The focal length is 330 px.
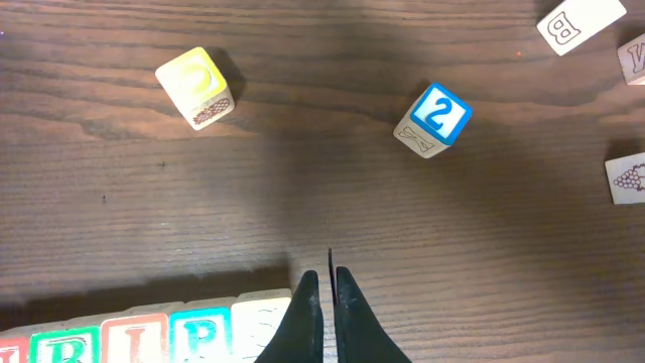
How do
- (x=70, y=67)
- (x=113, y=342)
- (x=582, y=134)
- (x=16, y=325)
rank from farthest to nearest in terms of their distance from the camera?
(x=582, y=134), (x=70, y=67), (x=16, y=325), (x=113, y=342)

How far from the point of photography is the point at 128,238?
18.8 centimetres

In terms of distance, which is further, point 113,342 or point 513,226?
point 513,226

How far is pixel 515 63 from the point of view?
0.236 m

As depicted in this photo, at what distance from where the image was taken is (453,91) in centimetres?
22.7

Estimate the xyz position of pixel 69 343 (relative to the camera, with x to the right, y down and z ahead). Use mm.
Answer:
(-115, 75, 149)

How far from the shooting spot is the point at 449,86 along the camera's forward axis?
22.7 centimetres

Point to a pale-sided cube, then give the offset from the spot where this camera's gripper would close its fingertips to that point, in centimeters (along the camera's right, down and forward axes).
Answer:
[264, 323], offset (-2.7, 3.5, 6.5)

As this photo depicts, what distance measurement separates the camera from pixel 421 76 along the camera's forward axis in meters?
0.226

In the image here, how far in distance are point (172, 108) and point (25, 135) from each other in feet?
0.280

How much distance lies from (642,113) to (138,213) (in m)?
0.355

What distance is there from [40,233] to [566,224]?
1.069 ft

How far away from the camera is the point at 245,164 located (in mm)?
203

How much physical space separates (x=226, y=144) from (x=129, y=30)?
3.93 inches

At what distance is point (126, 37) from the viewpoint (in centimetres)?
21.0

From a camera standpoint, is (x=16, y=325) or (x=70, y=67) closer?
(x=16, y=325)

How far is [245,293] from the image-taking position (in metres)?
0.184

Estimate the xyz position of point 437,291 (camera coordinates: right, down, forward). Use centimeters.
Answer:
(7.3, 6.9, 20.1)
